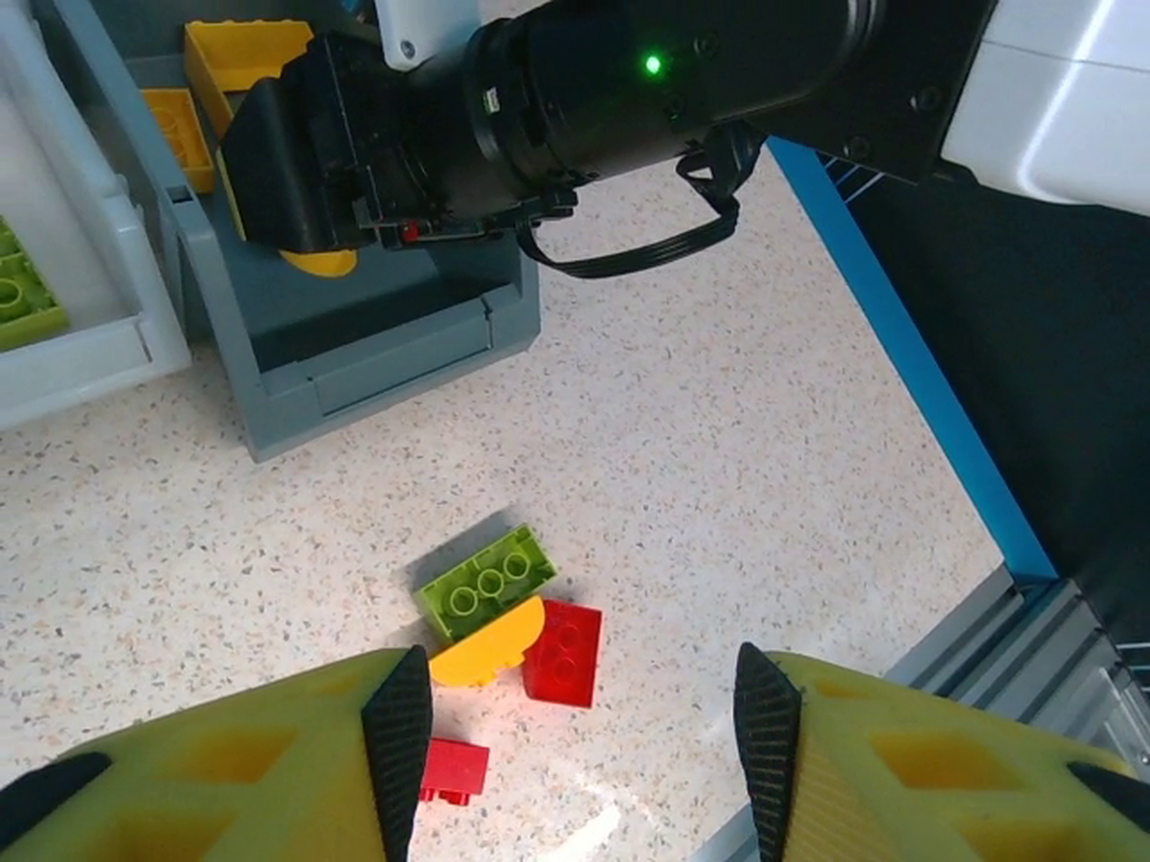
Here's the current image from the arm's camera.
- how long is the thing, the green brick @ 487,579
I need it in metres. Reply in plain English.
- The object referred to as the green brick @ 487,579 is roughly 0.067 m long.
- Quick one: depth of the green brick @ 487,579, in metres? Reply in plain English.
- The green brick @ 487,579 is at a depth of 0.349 m.
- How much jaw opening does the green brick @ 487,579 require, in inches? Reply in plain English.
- The estimated width of the green brick @ 487,579 is 1.3 in.
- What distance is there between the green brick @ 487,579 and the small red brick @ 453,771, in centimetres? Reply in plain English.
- The green brick @ 487,579 and the small red brick @ 453,771 sit about 8.9 cm from each other.
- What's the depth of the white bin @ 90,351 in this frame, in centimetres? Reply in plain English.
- In this image, the depth of the white bin @ 90,351 is roughly 28.0 cm.
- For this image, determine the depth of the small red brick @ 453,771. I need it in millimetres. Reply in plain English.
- The distance from the camera to the small red brick @ 453,771 is 295 mm.
